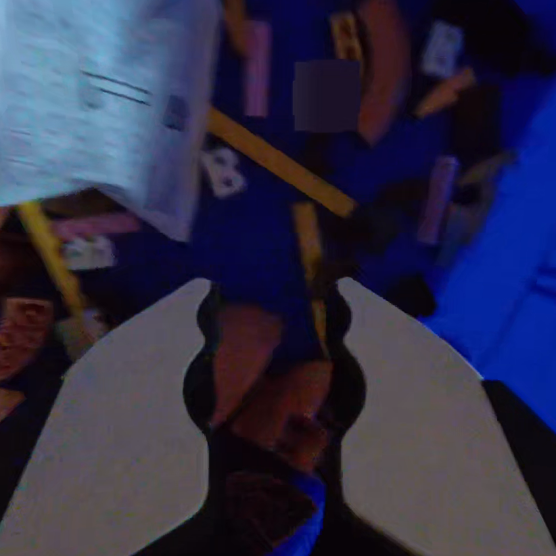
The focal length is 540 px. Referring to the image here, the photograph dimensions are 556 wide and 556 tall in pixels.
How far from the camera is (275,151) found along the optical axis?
0.20 metres

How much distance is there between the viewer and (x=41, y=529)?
6.6 centimetres

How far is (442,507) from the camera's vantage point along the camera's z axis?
0.226 ft

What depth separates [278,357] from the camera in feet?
0.70

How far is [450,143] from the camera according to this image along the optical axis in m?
0.21

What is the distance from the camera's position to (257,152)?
20.1cm

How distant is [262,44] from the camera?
196mm

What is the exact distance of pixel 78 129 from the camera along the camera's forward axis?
17.6cm

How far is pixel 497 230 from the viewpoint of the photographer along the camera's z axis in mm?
196

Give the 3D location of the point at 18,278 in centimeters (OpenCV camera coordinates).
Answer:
(-9.6, 0.2, 20.2)
